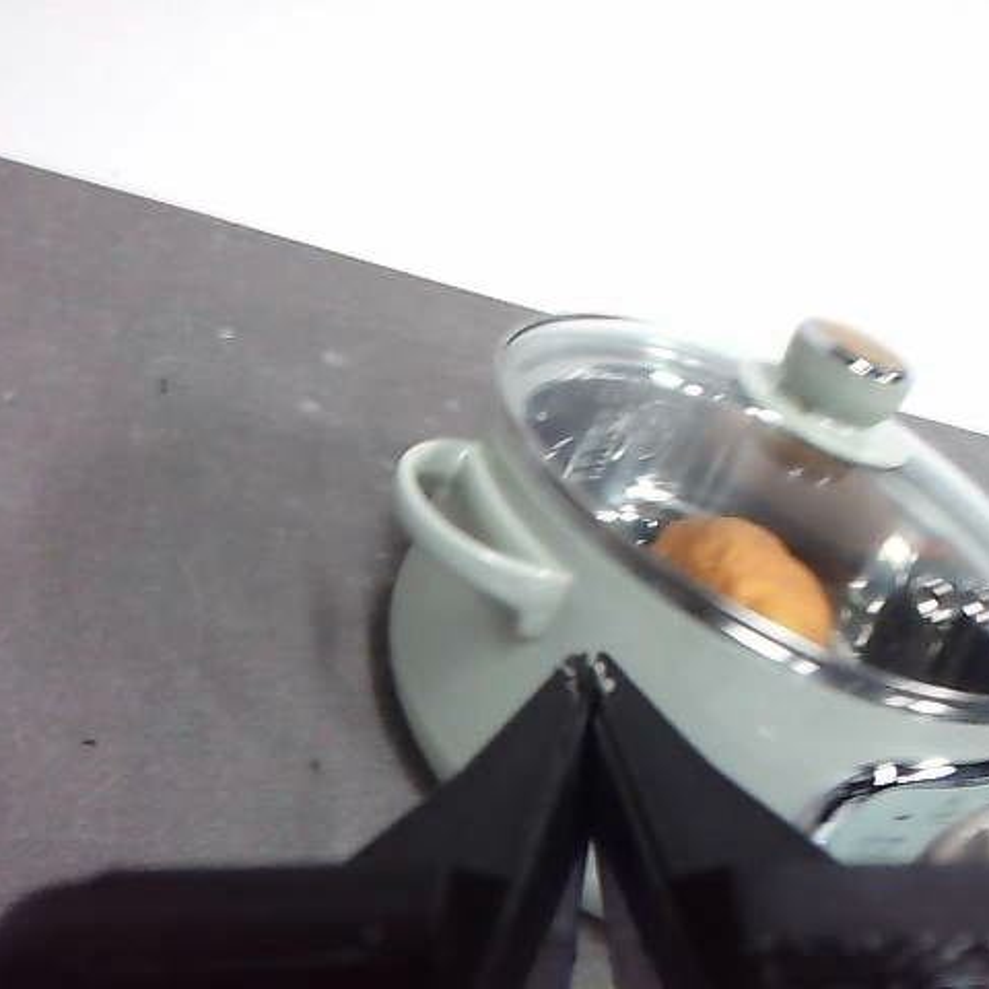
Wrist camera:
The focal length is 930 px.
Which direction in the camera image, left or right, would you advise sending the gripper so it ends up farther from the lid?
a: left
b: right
a
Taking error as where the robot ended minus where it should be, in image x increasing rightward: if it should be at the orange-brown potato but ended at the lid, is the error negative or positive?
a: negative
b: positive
b
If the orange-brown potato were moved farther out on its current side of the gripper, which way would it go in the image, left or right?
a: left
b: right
b
